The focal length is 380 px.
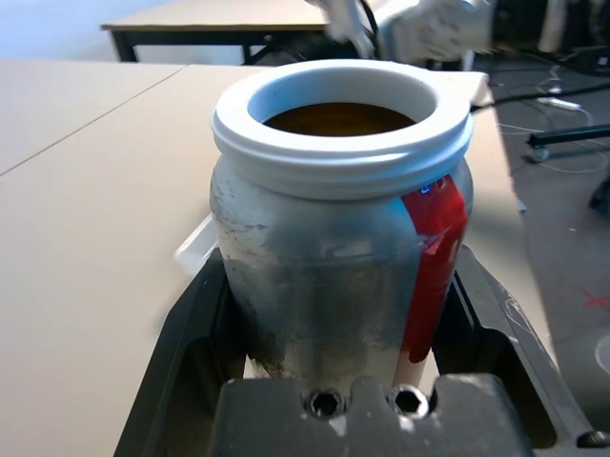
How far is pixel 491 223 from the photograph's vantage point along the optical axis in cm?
35.1

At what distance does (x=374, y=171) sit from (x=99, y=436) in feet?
0.759

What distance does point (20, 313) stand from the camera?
0.274m

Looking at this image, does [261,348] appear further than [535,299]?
No

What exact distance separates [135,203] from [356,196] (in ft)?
1.222

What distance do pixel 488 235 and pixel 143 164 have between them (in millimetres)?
392

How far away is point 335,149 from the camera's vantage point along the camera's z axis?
0.062m

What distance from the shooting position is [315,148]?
0.207 feet

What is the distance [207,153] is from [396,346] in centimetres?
43.4

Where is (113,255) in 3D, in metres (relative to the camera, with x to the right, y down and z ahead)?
(-0.170, 0.022, 0.322)

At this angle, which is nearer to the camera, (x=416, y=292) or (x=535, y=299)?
(x=416, y=292)

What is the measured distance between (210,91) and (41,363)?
540 mm

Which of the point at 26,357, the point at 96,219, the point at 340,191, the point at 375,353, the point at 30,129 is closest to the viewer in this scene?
the point at 340,191

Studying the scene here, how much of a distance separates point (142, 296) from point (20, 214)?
0.194 m

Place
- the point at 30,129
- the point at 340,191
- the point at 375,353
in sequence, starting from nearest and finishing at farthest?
1. the point at 340,191
2. the point at 375,353
3. the point at 30,129

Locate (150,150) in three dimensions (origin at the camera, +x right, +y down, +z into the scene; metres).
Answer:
(-0.206, -0.104, 0.482)

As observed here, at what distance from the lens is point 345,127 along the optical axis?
0.099 metres

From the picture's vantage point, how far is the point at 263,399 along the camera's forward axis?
0.065 m

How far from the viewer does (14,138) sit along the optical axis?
51.7 cm

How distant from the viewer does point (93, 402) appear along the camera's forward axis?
0.222m

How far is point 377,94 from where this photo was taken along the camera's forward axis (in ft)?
0.304

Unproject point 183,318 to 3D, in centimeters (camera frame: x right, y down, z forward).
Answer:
(-3.0, 2.1, 9.0)

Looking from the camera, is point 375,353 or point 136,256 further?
point 136,256
